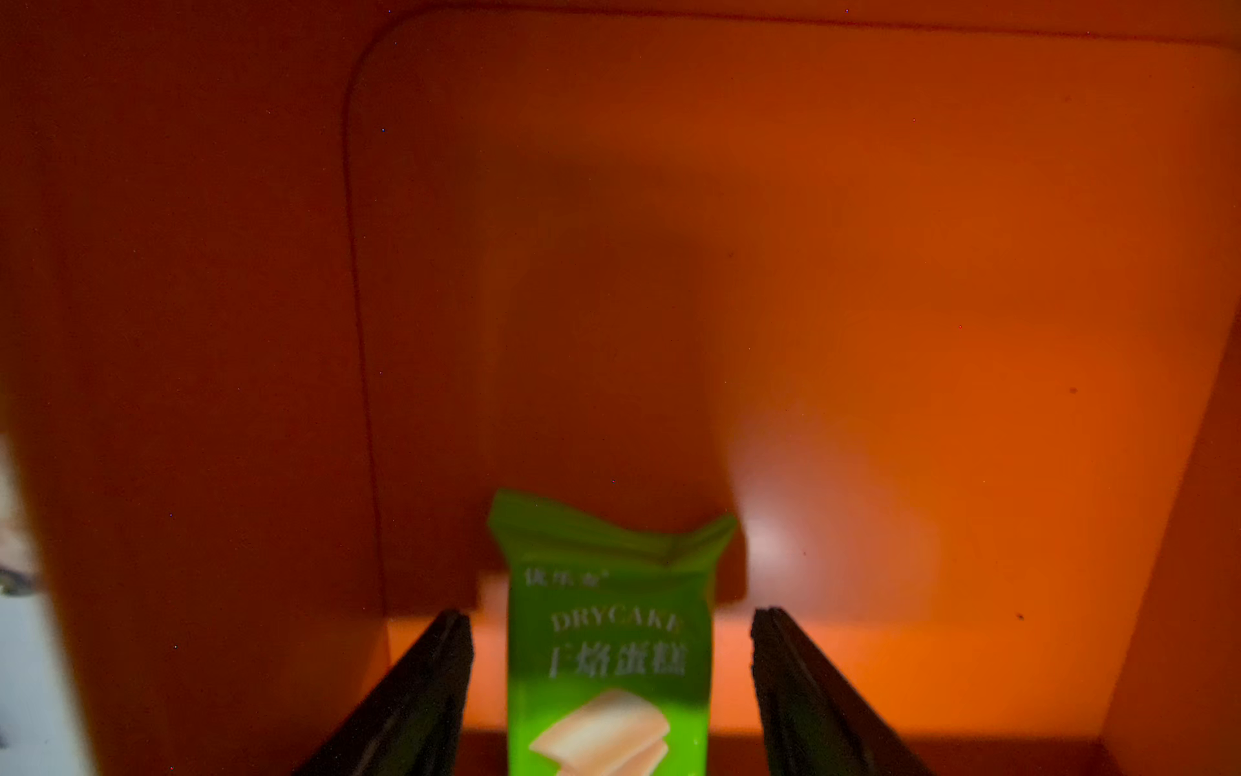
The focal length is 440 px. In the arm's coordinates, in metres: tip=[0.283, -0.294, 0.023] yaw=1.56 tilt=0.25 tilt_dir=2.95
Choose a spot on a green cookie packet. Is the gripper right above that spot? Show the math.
Green cookie packet: pixel (609, 591)
Spot straight below the gripper: (614, 626)
Offset right in the picture: about -0.001 m
Offset up in the picture: about 0.014 m
Picture right, in the arm's axes = (cos(yaw), sin(yaw)) = (cos(1.56), sin(1.56)) = (0.011, 1.000)
Picture up, in the arm's axes = (-sin(yaw), cos(yaw)) = (-1.000, 0.011)
Move = offset right * picture right + offset up * picture up = -0.001 * (0.011, 1.000) + 0.014 * (-1.000, 0.011) = (-0.014, -0.001) m
Goal = tip + move = (0.283, -0.294) + (-0.014, -0.001) = (0.269, -0.295) m
Length of the move = sqrt((-0.014)^2 + (-0.001)^2) = 0.014 m
Lined up (within 0.02 m)? 0.014 < 0.02, so yes
